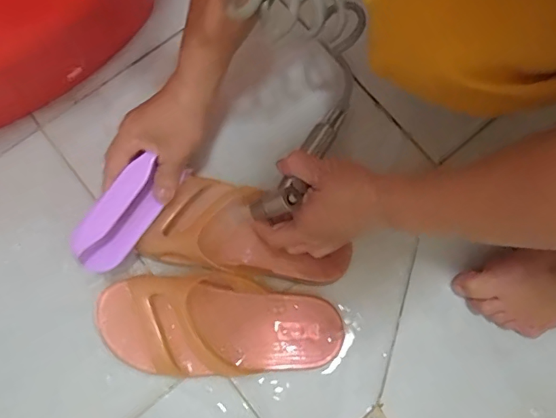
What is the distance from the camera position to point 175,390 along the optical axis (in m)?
0.448

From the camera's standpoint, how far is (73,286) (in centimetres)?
46.4

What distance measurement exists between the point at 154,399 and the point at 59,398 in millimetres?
87

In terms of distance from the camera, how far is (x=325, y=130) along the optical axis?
0.459m

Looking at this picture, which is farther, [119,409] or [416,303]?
[416,303]

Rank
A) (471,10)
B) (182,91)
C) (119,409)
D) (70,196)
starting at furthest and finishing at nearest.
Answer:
(70,196), (119,409), (182,91), (471,10)

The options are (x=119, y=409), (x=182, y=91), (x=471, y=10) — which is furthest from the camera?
(x=119, y=409)

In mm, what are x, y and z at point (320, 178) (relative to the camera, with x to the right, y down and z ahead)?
(37, -26, 403)

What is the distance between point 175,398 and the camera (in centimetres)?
44.7

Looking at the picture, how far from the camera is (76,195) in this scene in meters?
0.486

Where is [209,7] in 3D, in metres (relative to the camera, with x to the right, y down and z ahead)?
(-0.051, -0.151, 0.352)

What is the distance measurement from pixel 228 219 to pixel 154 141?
0.103 metres

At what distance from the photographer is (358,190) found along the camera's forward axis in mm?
386

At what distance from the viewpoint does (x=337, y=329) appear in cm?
44.8

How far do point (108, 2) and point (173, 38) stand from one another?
81mm

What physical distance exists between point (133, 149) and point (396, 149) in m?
0.275

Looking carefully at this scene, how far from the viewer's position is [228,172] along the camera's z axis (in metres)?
0.506

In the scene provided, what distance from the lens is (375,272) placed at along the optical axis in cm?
47.5

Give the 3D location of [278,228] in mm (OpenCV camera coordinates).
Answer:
(1, 18, 435)

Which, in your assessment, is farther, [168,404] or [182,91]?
[168,404]

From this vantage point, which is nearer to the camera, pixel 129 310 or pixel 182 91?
pixel 182 91

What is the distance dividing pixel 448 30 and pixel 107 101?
37.5 centimetres

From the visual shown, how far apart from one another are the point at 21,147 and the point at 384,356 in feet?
1.421
